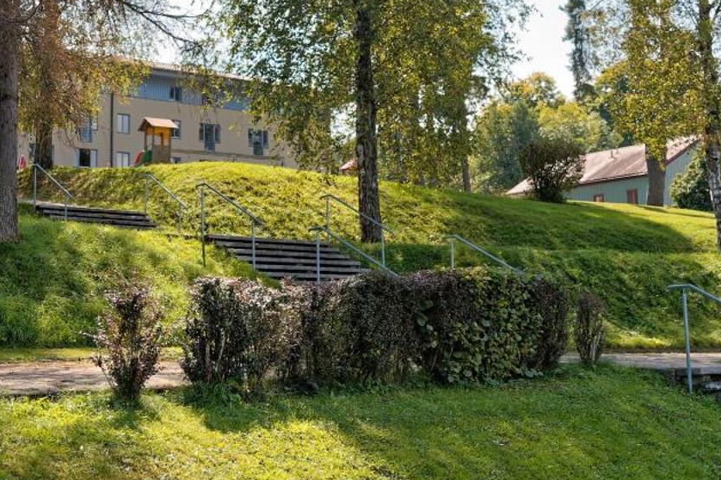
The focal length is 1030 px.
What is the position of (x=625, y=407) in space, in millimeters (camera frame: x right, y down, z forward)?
(3006, 1891, 12555)

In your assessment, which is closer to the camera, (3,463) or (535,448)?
(3,463)

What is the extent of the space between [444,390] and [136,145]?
165 ft

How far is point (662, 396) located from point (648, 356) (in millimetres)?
3792

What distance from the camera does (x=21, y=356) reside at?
497 inches

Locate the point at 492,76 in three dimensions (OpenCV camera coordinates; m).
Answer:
(2.85, -3.60, 22.81)

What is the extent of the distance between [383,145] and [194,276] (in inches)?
268

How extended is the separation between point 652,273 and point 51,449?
18.9m

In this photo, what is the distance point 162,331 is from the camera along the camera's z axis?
9501 millimetres

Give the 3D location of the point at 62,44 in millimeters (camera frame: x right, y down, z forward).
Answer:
(-4447, -2912, 14774)

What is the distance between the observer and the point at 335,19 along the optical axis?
68.6ft

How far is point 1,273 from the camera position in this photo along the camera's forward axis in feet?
50.9

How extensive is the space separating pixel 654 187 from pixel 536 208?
52.9 ft

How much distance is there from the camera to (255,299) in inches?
401

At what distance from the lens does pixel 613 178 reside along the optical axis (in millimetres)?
61875

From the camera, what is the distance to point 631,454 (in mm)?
11128

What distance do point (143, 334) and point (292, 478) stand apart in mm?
2057

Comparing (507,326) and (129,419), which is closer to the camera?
(129,419)

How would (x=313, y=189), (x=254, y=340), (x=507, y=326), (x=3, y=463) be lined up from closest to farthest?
(x=3, y=463)
(x=254, y=340)
(x=507, y=326)
(x=313, y=189)

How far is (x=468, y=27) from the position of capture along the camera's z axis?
21370 millimetres

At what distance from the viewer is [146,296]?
30.4 feet

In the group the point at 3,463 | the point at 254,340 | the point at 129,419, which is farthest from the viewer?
the point at 254,340

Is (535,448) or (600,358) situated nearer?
(535,448)
